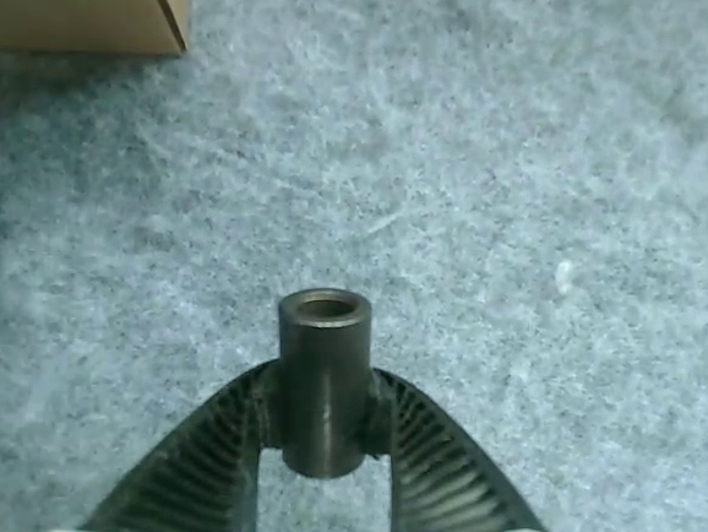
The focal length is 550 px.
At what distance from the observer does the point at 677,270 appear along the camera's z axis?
0.163 metres

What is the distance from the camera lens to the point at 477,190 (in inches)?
6.27

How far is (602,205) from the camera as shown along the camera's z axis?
0.162 m

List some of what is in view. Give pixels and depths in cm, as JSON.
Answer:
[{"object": "box", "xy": [74, 16], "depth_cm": 13.3}, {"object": "dark sleeve", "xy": [323, 340], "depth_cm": 10.3}]

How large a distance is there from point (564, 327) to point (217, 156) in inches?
4.32

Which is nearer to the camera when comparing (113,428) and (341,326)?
(341,326)

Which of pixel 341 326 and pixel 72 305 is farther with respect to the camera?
pixel 72 305

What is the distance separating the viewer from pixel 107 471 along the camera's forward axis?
0.479 feet

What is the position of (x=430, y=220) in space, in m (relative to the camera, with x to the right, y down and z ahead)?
(0.022, -0.013, 0.158)

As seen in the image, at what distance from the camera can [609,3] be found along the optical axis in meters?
0.167

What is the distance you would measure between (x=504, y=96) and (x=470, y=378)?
0.269ft

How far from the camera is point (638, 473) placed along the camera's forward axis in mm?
158

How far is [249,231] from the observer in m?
0.153

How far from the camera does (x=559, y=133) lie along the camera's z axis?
16.3 cm

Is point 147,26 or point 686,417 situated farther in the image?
point 686,417

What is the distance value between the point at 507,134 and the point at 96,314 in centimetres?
12.5

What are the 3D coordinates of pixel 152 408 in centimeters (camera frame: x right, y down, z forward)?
(-5.4, 3.8, 14.8)

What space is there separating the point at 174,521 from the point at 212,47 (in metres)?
0.125
